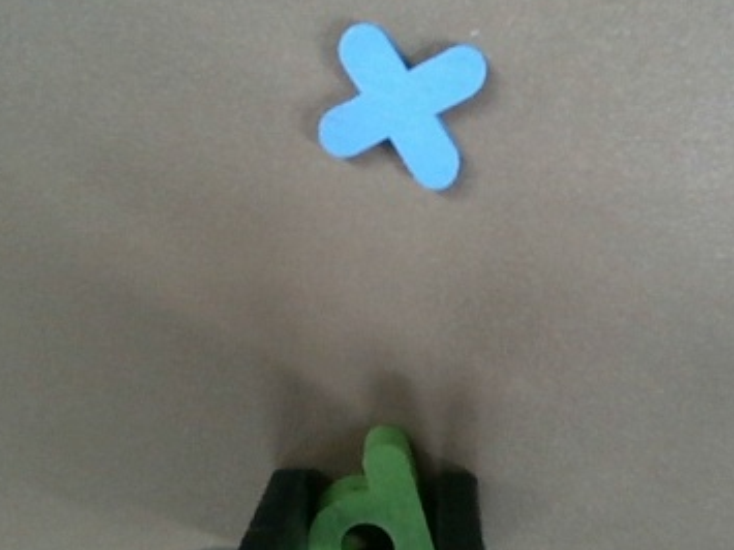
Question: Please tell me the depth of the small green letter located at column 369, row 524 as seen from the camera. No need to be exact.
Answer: 16 cm

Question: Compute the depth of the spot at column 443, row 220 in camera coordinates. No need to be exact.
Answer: 14 cm

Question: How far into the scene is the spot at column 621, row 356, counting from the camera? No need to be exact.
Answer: 15 cm

